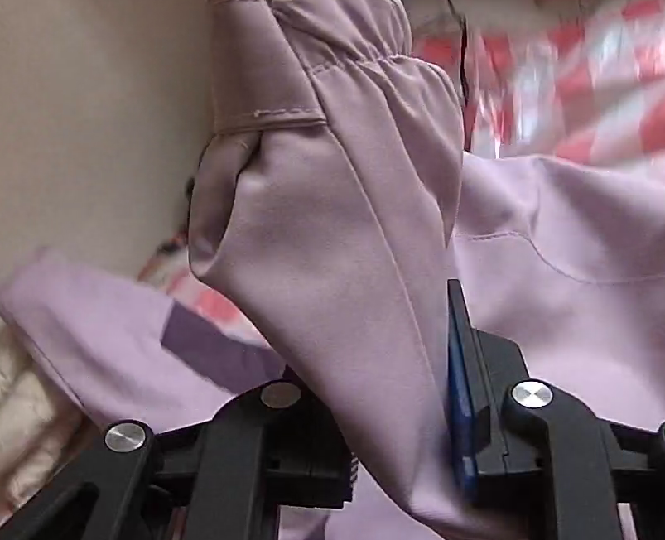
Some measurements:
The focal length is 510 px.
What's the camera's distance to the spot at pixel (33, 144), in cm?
72.5
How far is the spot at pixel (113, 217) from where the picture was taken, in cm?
81.3
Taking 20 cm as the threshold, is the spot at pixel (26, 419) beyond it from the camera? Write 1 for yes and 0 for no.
1
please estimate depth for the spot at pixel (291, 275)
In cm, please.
8.1
